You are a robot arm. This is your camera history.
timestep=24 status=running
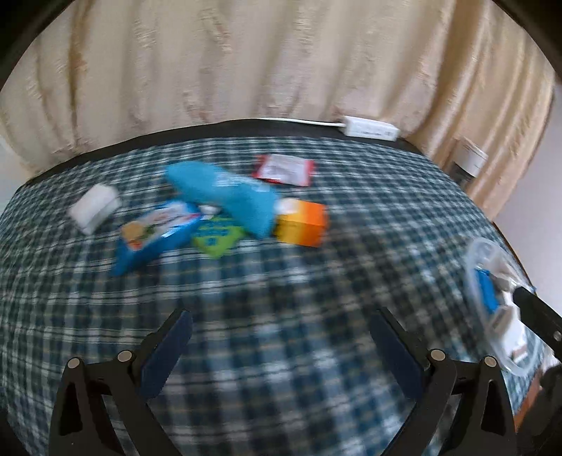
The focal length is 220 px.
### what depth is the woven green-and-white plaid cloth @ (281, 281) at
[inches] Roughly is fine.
7

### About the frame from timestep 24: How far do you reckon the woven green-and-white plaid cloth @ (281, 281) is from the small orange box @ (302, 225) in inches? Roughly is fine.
2

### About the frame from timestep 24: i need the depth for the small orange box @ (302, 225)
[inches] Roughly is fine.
8

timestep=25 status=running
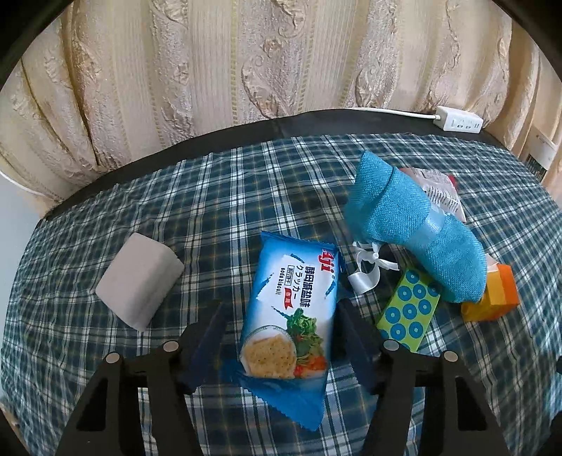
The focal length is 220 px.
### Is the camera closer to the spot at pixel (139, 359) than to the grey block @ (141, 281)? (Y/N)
Y

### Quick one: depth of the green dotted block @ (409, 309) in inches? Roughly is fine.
4

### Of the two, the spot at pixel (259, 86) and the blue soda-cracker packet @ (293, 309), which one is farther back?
spot at pixel (259, 86)

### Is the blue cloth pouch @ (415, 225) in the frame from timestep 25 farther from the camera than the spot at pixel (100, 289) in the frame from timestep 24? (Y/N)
N

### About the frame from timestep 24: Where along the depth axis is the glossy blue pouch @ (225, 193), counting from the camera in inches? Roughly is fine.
7

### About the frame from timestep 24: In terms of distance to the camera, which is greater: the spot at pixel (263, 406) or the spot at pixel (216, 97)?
spot at pixel (216, 97)

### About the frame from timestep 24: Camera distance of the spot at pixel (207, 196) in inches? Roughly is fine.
7

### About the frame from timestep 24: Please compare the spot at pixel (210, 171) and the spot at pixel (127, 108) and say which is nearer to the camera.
spot at pixel (210, 171)

